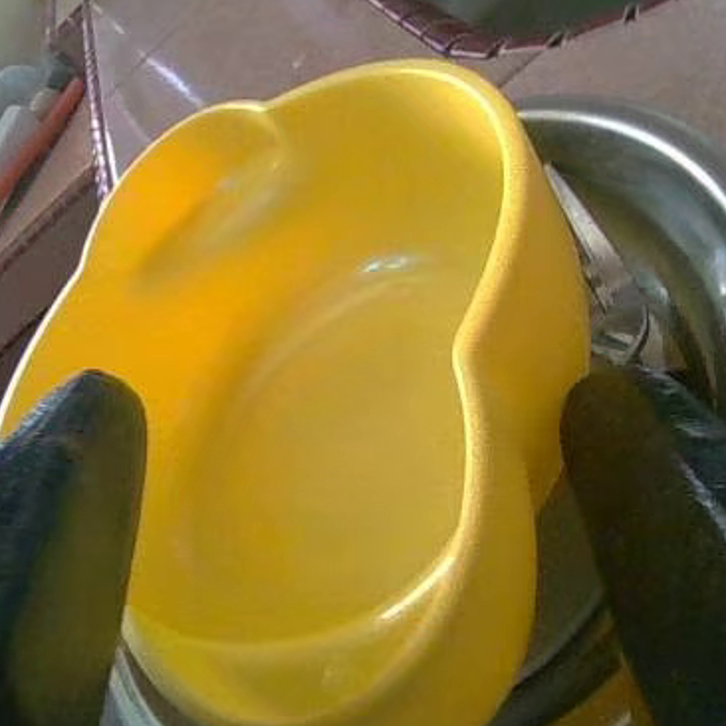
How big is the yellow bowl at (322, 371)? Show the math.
Physical size: about 10.6 cm
Endpoints: (195, 719), (436, 62)
Apparent size = sqrt((436 - 195)^2 + (719 - 62)^2) = 700 px
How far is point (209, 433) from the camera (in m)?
0.177
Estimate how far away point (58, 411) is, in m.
0.086
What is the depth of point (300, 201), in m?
0.171
